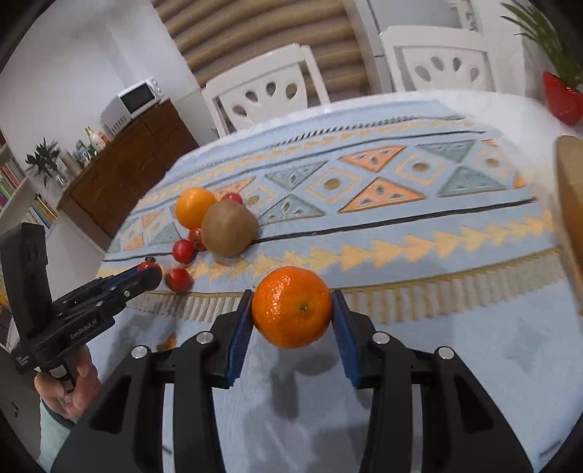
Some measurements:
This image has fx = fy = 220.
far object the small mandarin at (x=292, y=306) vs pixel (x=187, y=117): pixel (x=187, y=117)
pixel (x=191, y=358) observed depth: 2.5 inches
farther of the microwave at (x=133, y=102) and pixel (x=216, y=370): the microwave at (x=133, y=102)
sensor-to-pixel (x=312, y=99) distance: 23.0 inches
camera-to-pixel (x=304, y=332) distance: 3.9 inches
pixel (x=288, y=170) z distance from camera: 11.2 inches
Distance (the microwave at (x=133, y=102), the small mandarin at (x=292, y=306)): 70.8 inches
